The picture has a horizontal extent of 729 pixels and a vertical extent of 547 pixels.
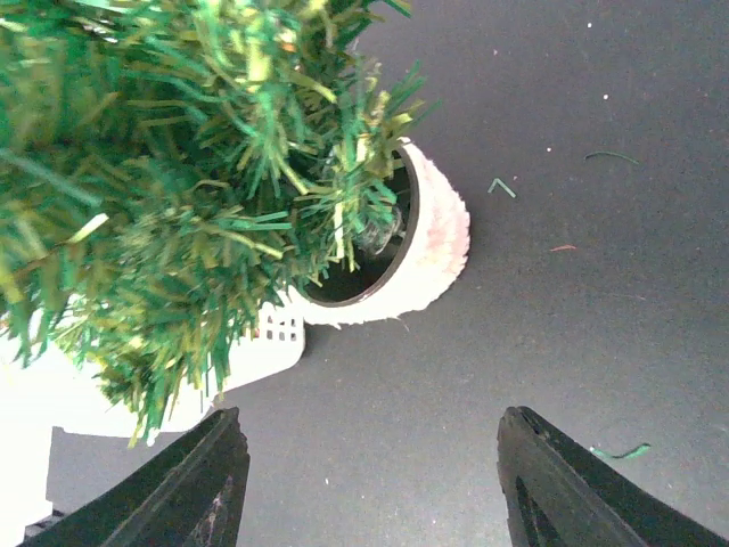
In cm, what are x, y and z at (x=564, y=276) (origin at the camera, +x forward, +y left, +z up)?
(22.5, -10.3, -0.1)

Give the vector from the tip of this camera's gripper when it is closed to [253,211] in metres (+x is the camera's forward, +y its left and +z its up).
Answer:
(0.042, 0.036, 0.053)

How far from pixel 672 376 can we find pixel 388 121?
17.6 centimetres

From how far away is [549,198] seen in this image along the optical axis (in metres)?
0.235

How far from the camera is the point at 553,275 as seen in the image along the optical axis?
228 millimetres

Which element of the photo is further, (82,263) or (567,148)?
(567,148)

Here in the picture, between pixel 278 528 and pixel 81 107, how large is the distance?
0.321 meters

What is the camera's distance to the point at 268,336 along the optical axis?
286mm

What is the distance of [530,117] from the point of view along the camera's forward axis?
0.816ft

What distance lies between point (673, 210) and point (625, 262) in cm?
3.0

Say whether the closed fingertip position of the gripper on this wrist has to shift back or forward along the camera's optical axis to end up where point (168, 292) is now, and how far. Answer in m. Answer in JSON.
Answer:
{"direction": "forward", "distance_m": 0.031}

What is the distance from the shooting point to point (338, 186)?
112mm

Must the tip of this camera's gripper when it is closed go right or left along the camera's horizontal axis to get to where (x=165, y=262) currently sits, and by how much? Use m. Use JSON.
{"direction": "left", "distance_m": 0.056}

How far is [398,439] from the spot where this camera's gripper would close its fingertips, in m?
0.191

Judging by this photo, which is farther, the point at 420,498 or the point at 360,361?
the point at 360,361

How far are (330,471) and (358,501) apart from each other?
2.9 centimetres

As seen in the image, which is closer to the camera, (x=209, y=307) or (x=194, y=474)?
(x=194, y=474)

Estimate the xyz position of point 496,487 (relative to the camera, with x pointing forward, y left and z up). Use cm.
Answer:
(23.1, -7.1, -11.1)

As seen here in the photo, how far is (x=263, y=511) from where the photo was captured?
34.0cm

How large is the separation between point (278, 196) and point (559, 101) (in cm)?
18.1

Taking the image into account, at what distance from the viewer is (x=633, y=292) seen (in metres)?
0.204

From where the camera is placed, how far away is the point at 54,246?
0.325ft

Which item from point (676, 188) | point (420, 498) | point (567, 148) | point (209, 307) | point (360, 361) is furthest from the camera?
point (360, 361)

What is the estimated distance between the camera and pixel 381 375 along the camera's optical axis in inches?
11.36

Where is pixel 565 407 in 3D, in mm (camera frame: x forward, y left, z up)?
(215, -100, -64)

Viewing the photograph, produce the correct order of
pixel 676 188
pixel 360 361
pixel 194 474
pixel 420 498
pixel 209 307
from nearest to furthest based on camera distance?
pixel 194 474
pixel 209 307
pixel 676 188
pixel 420 498
pixel 360 361

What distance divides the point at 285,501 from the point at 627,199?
11.70 inches
